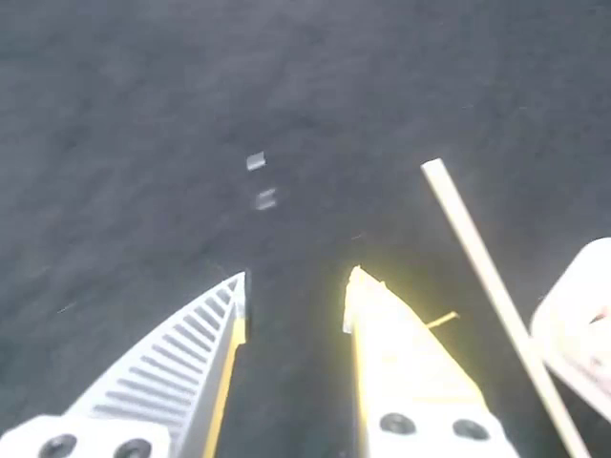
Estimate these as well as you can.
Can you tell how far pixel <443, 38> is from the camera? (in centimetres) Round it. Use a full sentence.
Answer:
Pixel <443, 38> sits 21 centimetres from the camera.
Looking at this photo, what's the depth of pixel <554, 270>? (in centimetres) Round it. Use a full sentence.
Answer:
From the lens, pixel <554, 270> is about 21 centimetres away.
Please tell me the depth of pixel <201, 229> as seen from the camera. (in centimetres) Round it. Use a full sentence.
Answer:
In this image, the depth of pixel <201, 229> is roughly 19 centimetres.
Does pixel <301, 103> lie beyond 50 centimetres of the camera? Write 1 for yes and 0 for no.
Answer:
0
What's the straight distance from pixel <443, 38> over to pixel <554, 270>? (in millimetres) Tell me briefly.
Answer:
Straight-line distance, pixel <443, 38> to pixel <554, 270>: 122 millimetres.
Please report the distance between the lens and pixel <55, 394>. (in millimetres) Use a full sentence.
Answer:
The z-distance from the camera to pixel <55, 394> is 178 millimetres.
